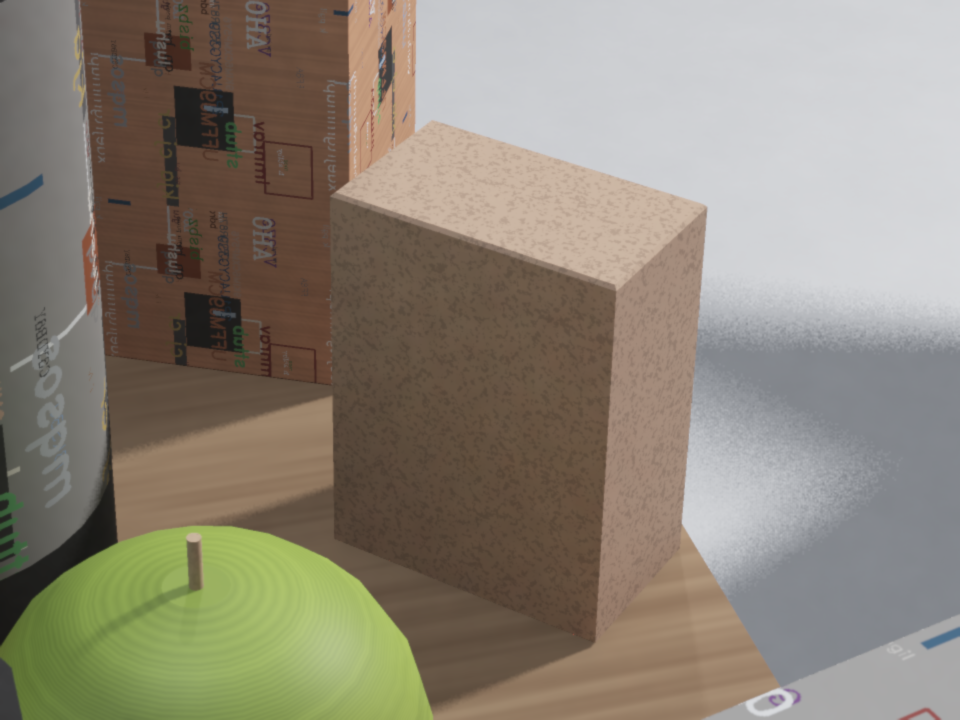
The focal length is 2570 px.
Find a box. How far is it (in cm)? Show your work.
Location: (513, 373)
Opposite edges: (486, 599), (523, 148)
Apparent size = √((523 - 486)² + (599 - 148)²) = 453 px
Physical size ≈ 9.5 cm
Depth = focal length × physical size / apparent size = 2570 × 9.5 / 453 = 53.9 cm
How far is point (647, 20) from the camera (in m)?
2.228
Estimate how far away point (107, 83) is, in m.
0.574
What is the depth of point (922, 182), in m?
2.001
